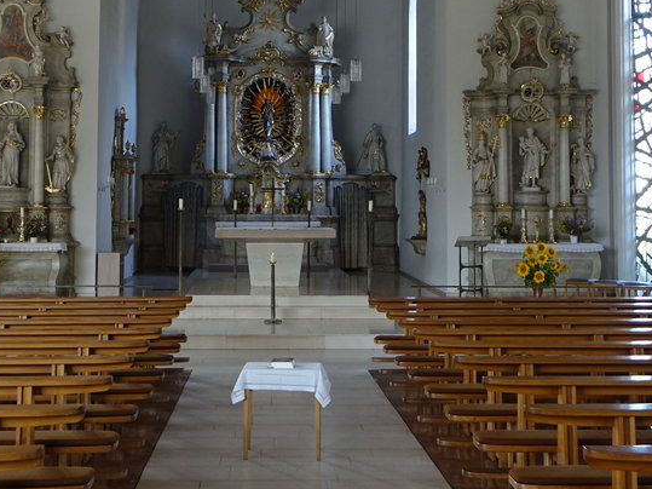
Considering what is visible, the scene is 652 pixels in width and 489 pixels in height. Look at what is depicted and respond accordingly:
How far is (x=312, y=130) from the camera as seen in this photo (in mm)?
21552

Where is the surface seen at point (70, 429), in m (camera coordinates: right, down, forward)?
(-1.39, 0.99, 6.47)

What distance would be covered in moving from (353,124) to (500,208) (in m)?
6.64

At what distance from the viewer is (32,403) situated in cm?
486

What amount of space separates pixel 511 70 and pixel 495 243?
257 cm

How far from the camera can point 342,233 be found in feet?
71.0

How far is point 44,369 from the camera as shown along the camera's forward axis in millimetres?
5543

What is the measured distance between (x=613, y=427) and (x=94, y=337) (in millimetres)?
3591

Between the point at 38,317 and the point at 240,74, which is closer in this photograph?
the point at 38,317

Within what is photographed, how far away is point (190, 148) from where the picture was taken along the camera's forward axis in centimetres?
2260

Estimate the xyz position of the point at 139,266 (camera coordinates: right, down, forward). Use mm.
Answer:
(-3441, 400, 21740)

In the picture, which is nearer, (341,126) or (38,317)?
(38,317)

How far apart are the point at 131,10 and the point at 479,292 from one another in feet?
27.9

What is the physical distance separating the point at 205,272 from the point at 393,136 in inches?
173

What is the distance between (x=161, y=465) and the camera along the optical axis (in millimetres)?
6413

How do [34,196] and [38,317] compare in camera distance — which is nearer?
[38,317]

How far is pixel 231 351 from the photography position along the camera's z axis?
38.4 feet

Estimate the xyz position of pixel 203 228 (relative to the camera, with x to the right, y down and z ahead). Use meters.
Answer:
(-2.26, -0.31, 21.69)

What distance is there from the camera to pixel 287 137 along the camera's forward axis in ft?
71.0

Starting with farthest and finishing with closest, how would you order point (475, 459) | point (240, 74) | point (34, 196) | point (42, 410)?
point (240, 74), point (34, 196), point (475, 459), point (42, 410)

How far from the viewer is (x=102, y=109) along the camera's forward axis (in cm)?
1733

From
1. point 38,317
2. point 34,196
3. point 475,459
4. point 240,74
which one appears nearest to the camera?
point 475,459

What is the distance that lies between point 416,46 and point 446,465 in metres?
14.4
